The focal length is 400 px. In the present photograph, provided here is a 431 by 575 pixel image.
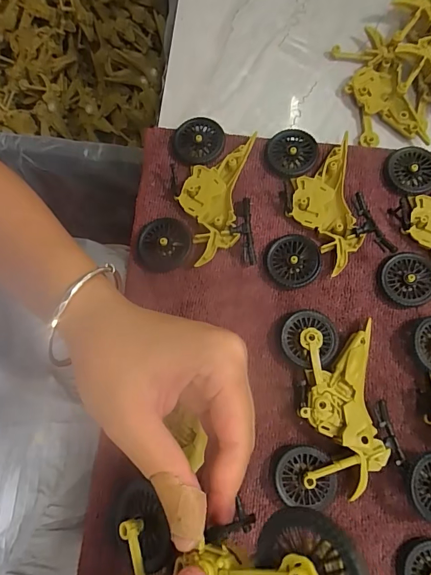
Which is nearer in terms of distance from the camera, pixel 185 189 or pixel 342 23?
pixel 185 189

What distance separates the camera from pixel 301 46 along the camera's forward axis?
0.330m

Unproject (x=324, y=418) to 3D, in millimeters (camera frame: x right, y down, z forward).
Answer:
(66, 79, 243)

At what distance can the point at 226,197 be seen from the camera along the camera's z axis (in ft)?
0.938

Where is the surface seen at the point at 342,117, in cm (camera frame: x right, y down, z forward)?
(10.0, -13.4, 31.5)

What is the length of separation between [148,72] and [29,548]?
0.615 m

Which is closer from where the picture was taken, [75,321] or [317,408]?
[75,321]

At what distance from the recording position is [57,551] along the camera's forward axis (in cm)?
32.0

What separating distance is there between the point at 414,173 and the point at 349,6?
16.2 cm

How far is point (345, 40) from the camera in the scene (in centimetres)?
33.3

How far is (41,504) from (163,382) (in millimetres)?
212

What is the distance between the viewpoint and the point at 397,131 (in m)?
0.304

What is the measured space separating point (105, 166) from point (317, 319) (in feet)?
0.938

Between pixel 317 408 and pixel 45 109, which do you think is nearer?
pixel 317 408

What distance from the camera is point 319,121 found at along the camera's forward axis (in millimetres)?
314

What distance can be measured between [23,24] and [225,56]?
472 mm

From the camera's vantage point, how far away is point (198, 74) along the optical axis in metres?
0.321

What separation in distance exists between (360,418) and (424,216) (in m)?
0.147

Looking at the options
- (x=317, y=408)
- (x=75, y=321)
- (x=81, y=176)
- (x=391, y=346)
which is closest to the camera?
(x=75, y=321)

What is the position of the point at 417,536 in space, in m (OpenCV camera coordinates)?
(0.121, 0.149, 0.241)

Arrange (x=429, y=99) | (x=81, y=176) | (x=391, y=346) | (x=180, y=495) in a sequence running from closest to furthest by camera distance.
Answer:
(x=180, y=495) → (x=391, y=346) → (x=429, y=99) → (x=81, y=176)

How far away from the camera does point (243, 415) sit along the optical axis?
0.548ft

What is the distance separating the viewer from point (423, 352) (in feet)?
0.828
